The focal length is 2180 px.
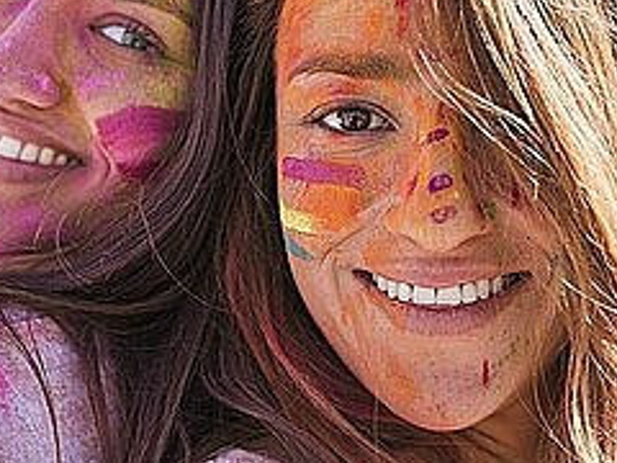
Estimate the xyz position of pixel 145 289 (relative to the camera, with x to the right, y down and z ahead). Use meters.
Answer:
(-0.11, 0.04, 1.41)

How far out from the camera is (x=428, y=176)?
4.17 ft

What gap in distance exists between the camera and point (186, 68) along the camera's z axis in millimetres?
1509

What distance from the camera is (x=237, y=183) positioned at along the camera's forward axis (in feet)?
4.59

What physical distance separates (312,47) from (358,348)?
0.60 ft

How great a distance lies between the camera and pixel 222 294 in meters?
1.37

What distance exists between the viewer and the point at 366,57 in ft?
4.17

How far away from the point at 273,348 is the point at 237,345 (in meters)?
0.04

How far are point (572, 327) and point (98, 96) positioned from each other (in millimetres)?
380

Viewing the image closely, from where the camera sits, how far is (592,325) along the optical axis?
1.31 m

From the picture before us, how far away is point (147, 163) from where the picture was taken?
4.87 ft

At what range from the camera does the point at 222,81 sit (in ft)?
4.55

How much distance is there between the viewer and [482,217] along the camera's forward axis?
4.21ft

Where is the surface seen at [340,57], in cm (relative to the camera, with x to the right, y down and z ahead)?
(2, -10, 128)

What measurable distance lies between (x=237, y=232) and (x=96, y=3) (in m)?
0.24

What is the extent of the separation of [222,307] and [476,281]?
0.17 m

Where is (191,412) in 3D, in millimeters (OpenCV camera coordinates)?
(-71, 111, 1333)

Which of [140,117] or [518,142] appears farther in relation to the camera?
[140,117]

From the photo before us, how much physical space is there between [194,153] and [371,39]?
176mm
